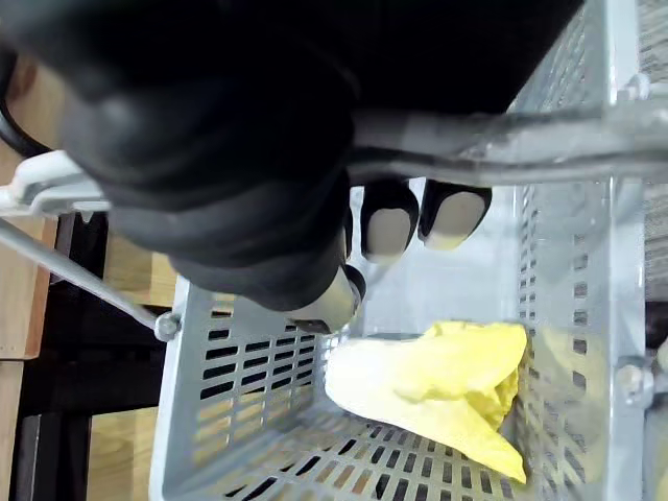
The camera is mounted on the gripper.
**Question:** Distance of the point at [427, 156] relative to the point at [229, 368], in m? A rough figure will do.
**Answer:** Approximately 0.25 m

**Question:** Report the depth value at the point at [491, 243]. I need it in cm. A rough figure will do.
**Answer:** Approximately 31 cm

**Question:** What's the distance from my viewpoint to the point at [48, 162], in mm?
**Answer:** Approximately 90 mm

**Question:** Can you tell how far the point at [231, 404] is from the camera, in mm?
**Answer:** Approximately 262 mm

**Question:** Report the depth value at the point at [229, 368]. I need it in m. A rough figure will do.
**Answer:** Approximately 0.27 m

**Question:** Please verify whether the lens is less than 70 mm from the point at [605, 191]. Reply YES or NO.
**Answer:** NO

